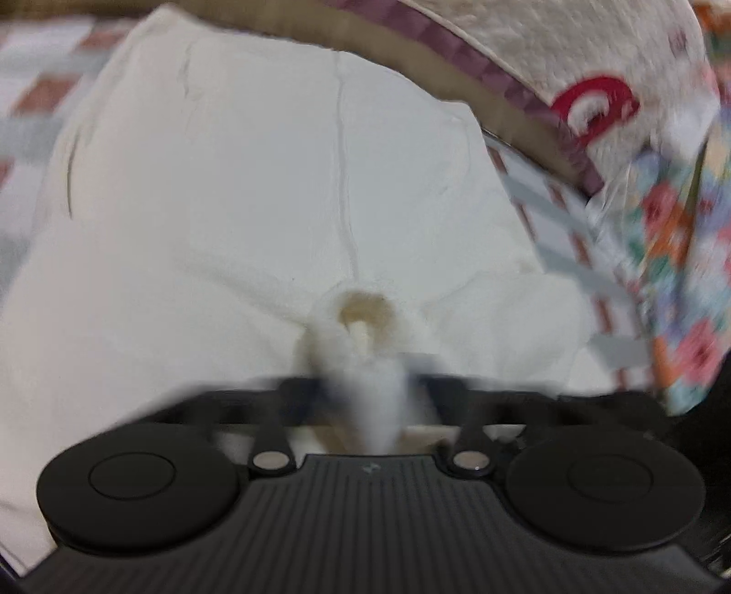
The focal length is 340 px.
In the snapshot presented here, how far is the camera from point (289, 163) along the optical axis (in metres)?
0.29

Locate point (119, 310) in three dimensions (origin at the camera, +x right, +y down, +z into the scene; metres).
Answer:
(-0.156, 0.020, 0.172)

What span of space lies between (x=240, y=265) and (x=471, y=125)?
0.43 meters

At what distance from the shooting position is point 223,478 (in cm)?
5.1

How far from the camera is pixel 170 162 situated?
23.7 centimetres

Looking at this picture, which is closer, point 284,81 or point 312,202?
point 312,202

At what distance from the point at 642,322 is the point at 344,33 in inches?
33.03

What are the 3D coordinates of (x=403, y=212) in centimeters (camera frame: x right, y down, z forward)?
(3.3, -6.4, 32.4)

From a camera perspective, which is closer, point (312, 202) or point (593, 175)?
point (312, 202)

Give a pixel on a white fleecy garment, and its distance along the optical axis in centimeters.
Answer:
[229, 183], 25.4 centimeters

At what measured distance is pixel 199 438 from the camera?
0.202 ft

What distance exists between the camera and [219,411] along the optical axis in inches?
3.06

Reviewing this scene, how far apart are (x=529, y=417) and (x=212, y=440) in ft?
0.25

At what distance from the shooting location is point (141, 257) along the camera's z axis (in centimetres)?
19.4

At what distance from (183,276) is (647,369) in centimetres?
80.0

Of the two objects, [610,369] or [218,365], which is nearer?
[218,365]

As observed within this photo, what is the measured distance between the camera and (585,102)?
1.592 ft

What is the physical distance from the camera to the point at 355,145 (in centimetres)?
34.1
